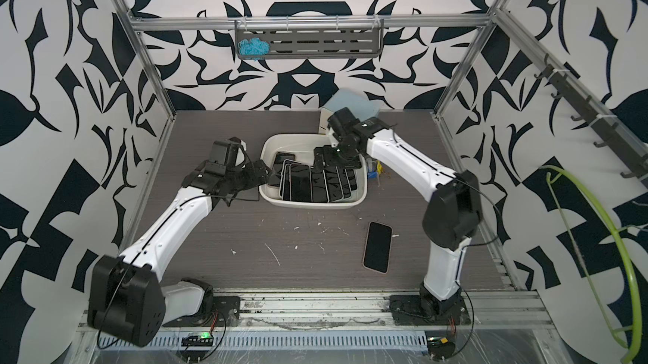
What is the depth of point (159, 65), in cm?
108.4
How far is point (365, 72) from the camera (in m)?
1.12
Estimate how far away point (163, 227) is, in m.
0.48
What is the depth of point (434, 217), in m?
0.51
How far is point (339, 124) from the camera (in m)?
0.72
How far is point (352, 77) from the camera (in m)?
1.14
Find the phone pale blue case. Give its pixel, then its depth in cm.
(336, 189), 95.2 cm
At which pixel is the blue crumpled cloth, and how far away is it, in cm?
(254, 48), 92.2 cm
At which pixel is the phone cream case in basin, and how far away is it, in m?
(299, 192), 0.934 m
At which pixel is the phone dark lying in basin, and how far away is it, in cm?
(274, 173), 100.9 cm
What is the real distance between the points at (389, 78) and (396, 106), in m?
0.18
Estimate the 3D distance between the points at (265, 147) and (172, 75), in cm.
48.8
